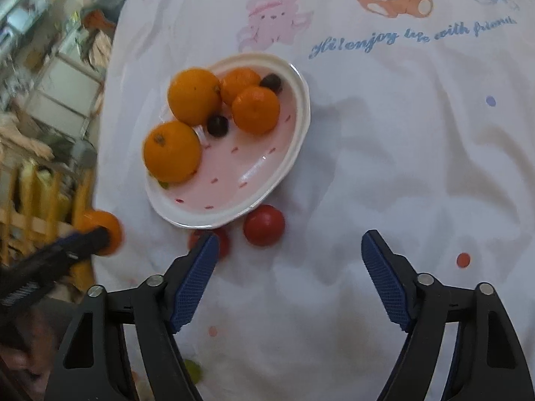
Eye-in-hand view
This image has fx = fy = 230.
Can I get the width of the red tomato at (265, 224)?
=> 33 mm
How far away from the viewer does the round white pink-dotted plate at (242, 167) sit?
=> 213 mm
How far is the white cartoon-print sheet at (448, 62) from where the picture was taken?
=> 160 mm
